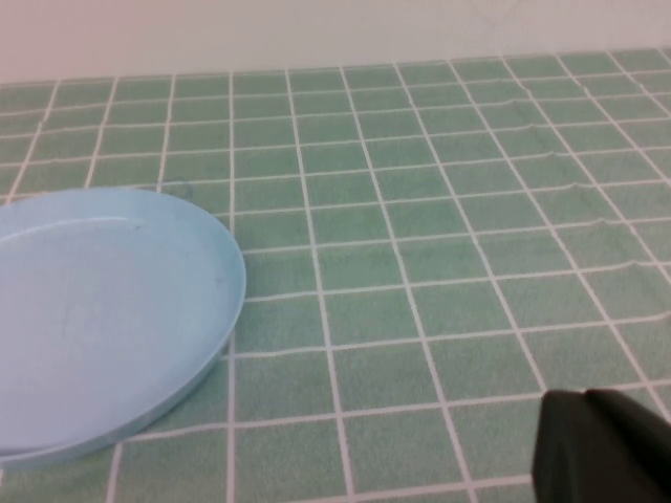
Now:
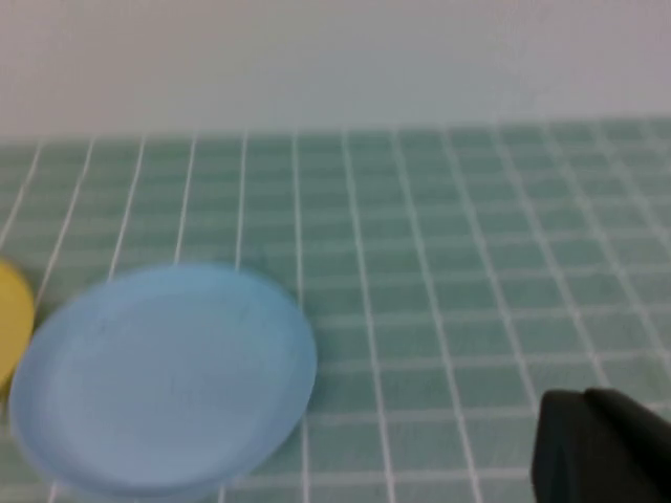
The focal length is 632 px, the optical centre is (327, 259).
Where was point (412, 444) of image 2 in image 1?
[369, 378]
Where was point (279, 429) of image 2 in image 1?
[196, 365]
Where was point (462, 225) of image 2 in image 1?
[425, 152]
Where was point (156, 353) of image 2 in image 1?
[42, 287]
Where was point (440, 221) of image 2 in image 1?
[399, 149]
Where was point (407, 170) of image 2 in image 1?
[360, 102]
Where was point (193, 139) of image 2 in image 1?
[112, 77]
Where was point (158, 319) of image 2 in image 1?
[49, 250]
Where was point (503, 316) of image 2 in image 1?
[477, 239]
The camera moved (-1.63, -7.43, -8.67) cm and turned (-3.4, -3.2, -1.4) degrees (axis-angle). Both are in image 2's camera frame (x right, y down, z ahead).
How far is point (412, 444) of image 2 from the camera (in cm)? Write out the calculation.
Same point in image 1: (369, 378)
Lens distortion: small
Corrected for the turn = (369, 378) rotated by (3.4, 3.2, 1.4) degrees = (402, 341)
Shift in y = 341 - 444 = -103 px
Pixels from centre = 341 - 259 = 82 px
Depth = (focal length · move down - pixels from centre · move ahead) / shift = (632 · (-7.43) - 82 · (-8.67)) / (-103) = (-4695.76 - (-710.94)) / (-103) = -3984.82 / (-103) = 38.7 cm
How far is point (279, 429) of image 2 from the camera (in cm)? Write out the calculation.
Same point in image 1: (196, 365)
Lens distortion: small
Corrected for the turn = (196, 365) rotated by (3.4, 3.2, 1.4) degrees = (231, 323)
Shift in y = 323 - 429 = -106 px
Pixels from centre = 323 - 259 = 64 px
Depth = (focal length · move down - pixels from centre · move ahead) / shift = (632 · (-7.43) - 64 · (-8.67)) / (-106) = (-4695.76 - (-554.88)) / (-106) = -4140.88 / (-106) = 39.1 cm
